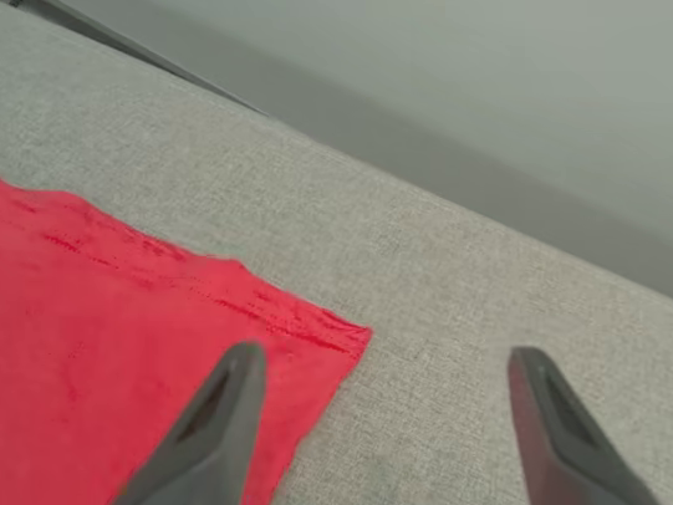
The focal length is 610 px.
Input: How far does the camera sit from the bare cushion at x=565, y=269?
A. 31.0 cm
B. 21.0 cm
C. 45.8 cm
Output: A.
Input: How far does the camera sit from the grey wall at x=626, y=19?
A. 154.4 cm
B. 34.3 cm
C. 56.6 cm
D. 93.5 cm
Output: B.
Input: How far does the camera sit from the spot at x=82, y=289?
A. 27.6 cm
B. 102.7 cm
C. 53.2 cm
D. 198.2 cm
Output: A.
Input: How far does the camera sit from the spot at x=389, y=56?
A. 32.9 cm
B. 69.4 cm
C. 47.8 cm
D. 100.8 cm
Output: C.
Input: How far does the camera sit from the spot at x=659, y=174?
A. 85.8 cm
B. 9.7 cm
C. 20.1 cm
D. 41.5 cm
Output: D.
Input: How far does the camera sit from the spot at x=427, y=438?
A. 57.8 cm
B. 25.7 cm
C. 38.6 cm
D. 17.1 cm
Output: B.
